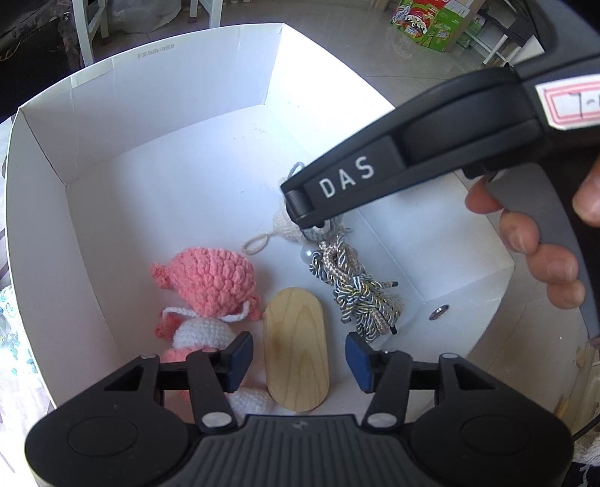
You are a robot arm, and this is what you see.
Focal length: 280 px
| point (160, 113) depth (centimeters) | 22 |
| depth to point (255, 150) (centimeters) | 27 |
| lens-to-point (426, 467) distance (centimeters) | 4 |
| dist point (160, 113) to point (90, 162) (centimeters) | 9 |
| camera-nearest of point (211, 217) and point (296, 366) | point (296, 366) |
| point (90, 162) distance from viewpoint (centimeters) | 21 |
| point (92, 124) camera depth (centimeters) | 17 |
